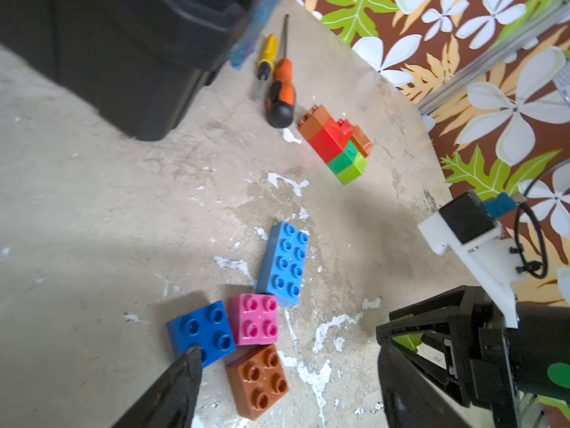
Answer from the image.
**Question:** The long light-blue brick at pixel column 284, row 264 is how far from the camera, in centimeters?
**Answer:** about 21.1 cm

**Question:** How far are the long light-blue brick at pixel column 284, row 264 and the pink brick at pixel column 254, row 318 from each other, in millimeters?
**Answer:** about 49 mm

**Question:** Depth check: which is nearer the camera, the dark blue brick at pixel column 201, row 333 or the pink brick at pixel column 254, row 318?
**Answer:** the dark blue brick

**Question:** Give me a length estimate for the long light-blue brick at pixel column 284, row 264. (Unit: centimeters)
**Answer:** about 6.2 cm

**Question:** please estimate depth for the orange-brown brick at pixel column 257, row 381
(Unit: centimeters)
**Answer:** about 16.0 cm

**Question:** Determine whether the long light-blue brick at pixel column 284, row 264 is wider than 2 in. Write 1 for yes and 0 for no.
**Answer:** 0

